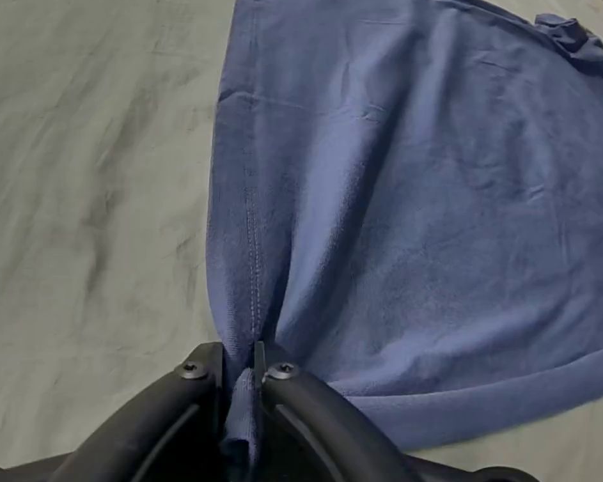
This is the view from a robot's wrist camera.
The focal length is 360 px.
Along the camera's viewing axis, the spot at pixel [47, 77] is 192 millimetres out.
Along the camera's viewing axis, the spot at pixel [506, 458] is 156 millimetres out.
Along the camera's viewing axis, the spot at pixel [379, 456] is 64 millimetres out.
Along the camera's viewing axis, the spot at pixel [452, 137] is 245 millimetres out.
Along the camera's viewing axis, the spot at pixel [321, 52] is 249 millimetres out.
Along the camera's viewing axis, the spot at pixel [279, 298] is 159 millimetres out.
